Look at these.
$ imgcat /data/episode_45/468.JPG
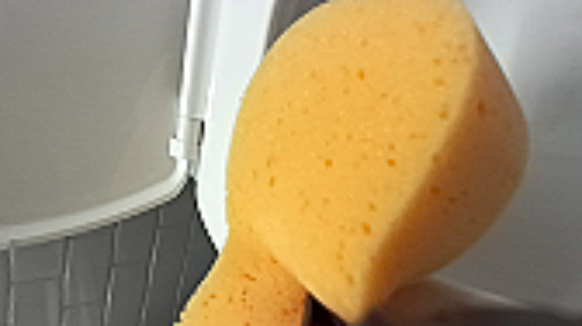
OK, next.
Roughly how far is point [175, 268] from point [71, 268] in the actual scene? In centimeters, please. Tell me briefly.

About 22.0 centimetres.

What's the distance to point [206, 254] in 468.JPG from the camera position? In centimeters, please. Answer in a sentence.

It's 78.0 centimetres away.

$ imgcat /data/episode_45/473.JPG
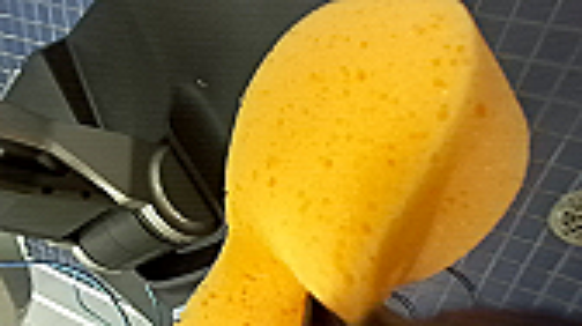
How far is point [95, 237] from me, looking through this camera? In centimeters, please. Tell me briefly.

About 35.3 centimetres.

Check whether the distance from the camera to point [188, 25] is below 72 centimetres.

yes

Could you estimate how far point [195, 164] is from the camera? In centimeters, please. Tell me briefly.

Looks like 33.8 centimetres.

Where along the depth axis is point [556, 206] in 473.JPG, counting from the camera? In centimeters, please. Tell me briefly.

55.3 centimetres or so.

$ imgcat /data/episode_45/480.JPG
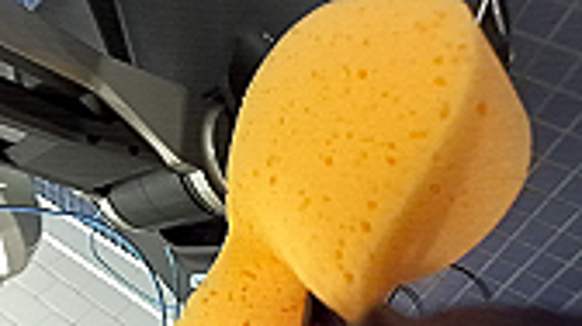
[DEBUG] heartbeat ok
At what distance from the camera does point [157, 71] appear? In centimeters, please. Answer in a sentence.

Its depth is about 41.5 centimetres.

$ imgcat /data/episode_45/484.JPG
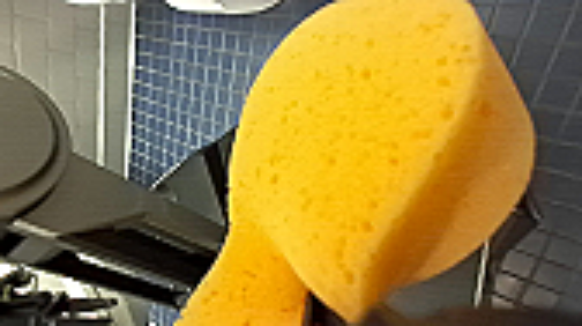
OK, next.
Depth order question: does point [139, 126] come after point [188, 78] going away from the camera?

yes

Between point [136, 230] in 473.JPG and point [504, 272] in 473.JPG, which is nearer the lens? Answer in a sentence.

Point [136, 230] in 473.JPG is closer to the camera.

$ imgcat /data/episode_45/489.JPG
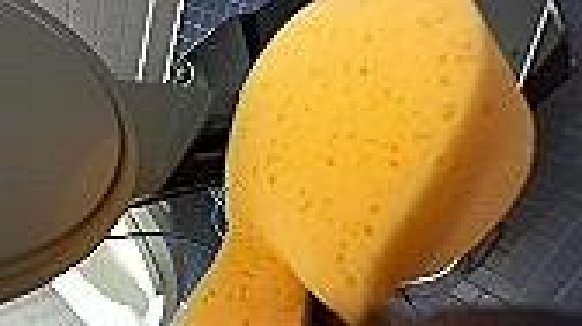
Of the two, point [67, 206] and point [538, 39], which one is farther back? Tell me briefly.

Point [538, 39], by depth.

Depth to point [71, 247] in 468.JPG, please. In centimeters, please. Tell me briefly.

Around 56.6 centimetres.

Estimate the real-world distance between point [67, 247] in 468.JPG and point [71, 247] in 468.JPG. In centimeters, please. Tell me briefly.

Just about 0.5 centimetres.

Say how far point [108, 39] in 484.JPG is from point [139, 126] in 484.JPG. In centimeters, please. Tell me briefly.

Close to 30.4 centimetres.

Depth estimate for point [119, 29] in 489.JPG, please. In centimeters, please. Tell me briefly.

About 107.7 centimetres from the camera.

